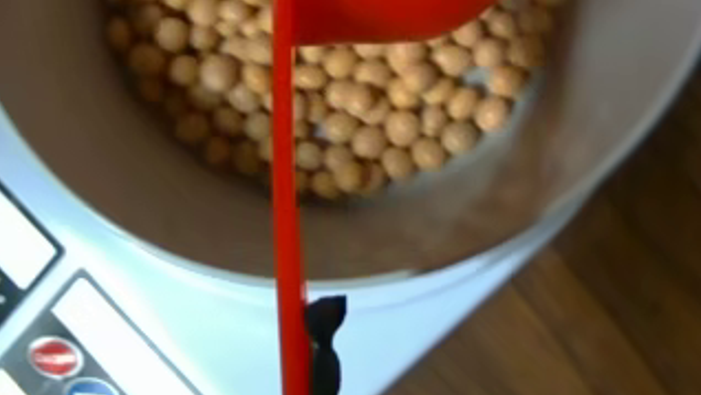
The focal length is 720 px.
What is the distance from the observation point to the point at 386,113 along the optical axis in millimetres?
145

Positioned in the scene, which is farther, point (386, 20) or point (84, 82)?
point (84, 82)

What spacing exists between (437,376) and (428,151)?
0.073 m

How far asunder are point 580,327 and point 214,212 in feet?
0.352

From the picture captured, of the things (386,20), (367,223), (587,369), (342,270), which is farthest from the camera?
(587,369)

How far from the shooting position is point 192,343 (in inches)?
6.80

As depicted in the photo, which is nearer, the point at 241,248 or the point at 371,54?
the point at 241,248

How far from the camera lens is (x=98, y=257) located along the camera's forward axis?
0.571ft

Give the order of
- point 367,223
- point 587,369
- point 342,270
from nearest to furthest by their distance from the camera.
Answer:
point 342,270 < point 367,223 < point 587,369

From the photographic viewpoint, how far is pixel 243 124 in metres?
0.148

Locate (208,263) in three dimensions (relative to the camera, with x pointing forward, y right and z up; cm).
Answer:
(10.9, -2.2, -1.0)

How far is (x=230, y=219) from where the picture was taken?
0.428ft

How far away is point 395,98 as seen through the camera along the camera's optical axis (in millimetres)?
145

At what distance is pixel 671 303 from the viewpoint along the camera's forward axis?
0.614 ft

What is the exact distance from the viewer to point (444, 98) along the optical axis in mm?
145

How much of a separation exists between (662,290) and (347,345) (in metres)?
0.083

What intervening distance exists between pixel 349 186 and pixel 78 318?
0.083 meters

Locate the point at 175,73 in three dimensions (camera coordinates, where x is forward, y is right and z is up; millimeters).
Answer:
(143, -35, 25)

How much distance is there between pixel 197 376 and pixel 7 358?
0.053 meters

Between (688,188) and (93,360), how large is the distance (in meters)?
0.157

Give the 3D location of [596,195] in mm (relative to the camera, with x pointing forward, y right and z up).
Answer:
(188, 62, 0)

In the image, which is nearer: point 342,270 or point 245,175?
point 342,270

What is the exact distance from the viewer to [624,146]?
0.105 meters
